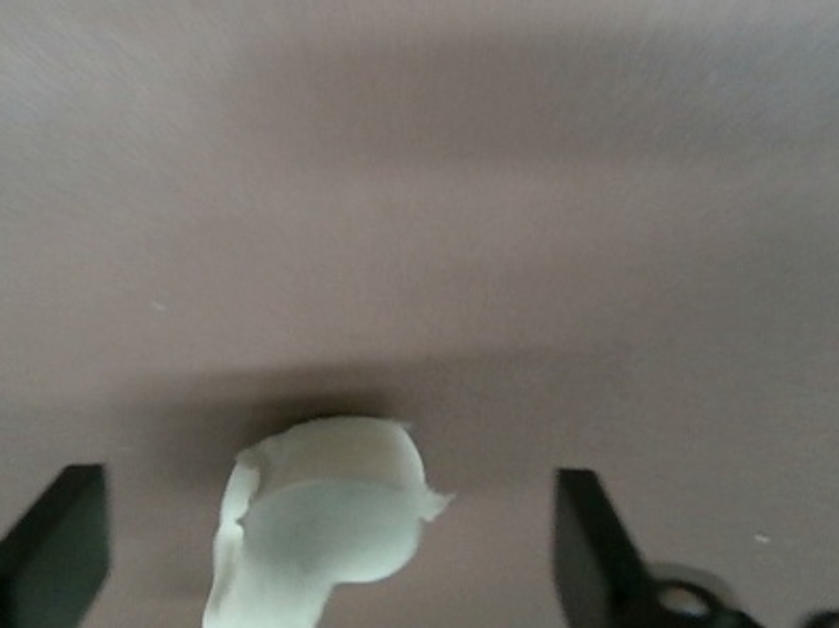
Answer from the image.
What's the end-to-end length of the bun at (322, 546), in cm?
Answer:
5.8
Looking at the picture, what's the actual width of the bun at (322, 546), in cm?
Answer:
3.5
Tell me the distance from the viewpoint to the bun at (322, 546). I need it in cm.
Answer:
16.7
